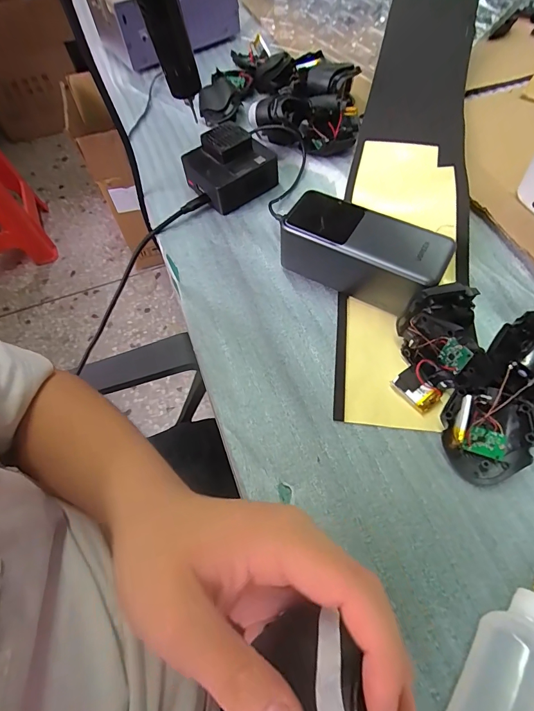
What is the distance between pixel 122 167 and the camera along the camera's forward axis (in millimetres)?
1025

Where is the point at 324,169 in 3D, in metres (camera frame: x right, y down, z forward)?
(0.062, -0.203, 0.410)

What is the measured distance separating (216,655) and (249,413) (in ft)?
0.498

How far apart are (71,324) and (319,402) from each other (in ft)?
4.310

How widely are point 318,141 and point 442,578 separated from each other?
42.9cm

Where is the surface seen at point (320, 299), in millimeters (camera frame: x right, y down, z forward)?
(46, -49, 325)

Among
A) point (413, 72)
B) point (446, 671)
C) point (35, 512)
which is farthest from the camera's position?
point (413, 72)

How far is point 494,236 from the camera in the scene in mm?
342

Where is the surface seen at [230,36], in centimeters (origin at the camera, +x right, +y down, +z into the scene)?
(-5.9, -51.3, 60.1)

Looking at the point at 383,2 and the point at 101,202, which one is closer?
the point at 383,2

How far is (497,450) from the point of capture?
241mm

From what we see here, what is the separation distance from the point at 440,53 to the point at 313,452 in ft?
1.722

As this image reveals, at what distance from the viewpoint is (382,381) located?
278 mm

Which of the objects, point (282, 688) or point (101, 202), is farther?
point (101, 202)

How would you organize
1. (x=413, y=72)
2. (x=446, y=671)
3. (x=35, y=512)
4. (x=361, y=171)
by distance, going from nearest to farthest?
(x=446, y=671) < (x=35, y=512) < (x=361, y=171) < (x=413, y=72)

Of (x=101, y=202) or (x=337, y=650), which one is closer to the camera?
(x=337, y=650)

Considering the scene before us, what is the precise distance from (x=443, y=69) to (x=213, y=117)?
0.286 meters

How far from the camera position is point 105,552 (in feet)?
1.004

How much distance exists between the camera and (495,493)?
0.776 ft

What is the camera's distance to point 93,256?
1.519m

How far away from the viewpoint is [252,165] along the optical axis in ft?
1.217

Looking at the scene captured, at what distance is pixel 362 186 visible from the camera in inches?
14.60

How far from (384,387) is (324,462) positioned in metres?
0.072
